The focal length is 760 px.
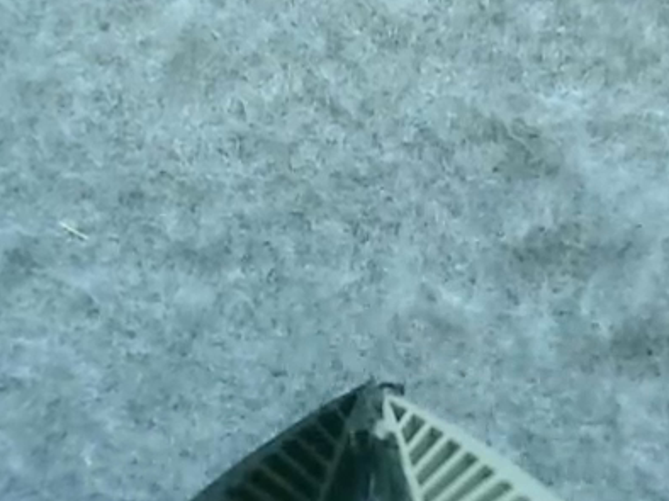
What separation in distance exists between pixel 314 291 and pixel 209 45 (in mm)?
51

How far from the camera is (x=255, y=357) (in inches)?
5.46

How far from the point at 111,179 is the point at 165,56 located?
0.082 feet

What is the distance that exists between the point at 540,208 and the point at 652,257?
0.02m

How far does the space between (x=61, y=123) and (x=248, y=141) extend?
3.5cm

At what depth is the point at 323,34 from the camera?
0.483 feet

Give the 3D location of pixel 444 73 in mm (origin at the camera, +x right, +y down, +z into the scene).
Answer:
(20, -33, 144)

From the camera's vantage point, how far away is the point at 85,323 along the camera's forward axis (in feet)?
0.47

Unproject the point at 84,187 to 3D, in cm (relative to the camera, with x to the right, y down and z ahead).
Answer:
(-4.6, -1.1, 14.7)

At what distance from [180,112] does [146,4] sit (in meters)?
0.02

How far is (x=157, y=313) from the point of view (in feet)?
0.47

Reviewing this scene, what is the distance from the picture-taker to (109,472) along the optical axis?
0.451 ft

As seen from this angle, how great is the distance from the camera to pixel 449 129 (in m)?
0.14

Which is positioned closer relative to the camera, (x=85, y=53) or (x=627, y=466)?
(x=627, y=466)

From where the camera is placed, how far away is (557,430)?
131mm

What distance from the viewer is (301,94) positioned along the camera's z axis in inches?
5.74

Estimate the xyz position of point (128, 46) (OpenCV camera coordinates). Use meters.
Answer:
(-0.038, -0.038, 0.151)

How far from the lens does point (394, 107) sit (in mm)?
144

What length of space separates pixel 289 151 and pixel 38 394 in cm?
6.3
